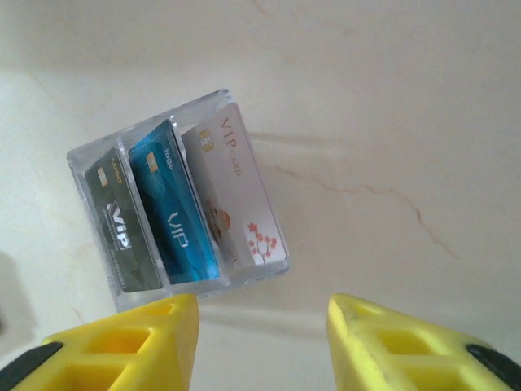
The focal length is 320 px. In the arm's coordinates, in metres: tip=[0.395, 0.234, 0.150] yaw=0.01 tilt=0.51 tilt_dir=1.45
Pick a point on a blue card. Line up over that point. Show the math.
Blue card: at (175, 215)
Spot straight below the gripper: (252, 264)
Offset right in the image ≈ -0.044 m
Offset up in the image ≈ 0.025 m
Image right, in the arm's axes = (cos(yaw), sin(yaw)) = (cos(0.01), sin(0.01)) = (1.000, 0.010)
Image up, in the arm's axes = (-sin(yaw), cos(yaw)) = (-0.010, 1.000)
Move = offset right × image right + offset up × image up = -0.044 × (1.000, 0.010) + 0.025 × (-0.010, 1.000) = (-0.044, 0.025) m
Target = tip + move = (0.395, 0.234) + (-0.044, 0.025) = (0.351, 0.259) m
Distance to move = √((-0.044)² + 0.025²) = 0.051 m
Lined up already (within 0.02 m)? 0.051 ≥ 0.02, so no
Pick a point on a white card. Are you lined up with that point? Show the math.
White card: at (237, 196)
Spot straight below the gripper: (252, 264)
Offset right in the image ≈ -0.008 m
Offset up in the image ≈ 0.036 m
Image right, in the arm's axes = (cos(yaw), sin(yaw)) = (cos(0.01), sin(0.01)) = (1.000, 0.010)
Image up, in the arm's axes = (-sin(yaw), cos(yaw)) = (-0.010, 1.000)
Move = offset right × image right + offset up × image up = -0.008 × (1.000, 0.010) + 0.036 × (-0.010, 1.000) = (-0.008, 0.036) m
Target = tip + move = (0.395, 0.234) + (-0.008, 0.036) = (0.387, 0.270) m
Distance to move = √((-0.008)² + 0.036²) = 0.037 m
Lined up (within 0.02 m)? 0.037 ≥ 0.02, so no
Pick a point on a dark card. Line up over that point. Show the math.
Dark card: at (123, 232)
Spot straight below the gripper: (252, 264)
Offset right in the image ≈ -0.078 m
Offset up in the image ≈ 0.015 m
Image right, in the arm's axes = (cos(yaw), sin(yaw)) = (cos(0.01), sin(0.01)) = (1.000, 0.010)
Image up, in the arm's axes = (-sin(yaw), cos(yaw)) = (-0.010, 1.000)
Move = offset right × image right + offset up × image up = -0.078 × (1.000, 0.010) + 0.015 × (-0.010, 1.000) = (-0.078, 0.014) m
Target = tip + move = (0.395, 0.234) + (-0.078, 0.014) = (0.317, 0.248) m
Distance to move = √((-0.078)² + 0.014²) = 0.079 m
Lined up already (within 0.02 m)? 0.079 ≥ 0.02, so no
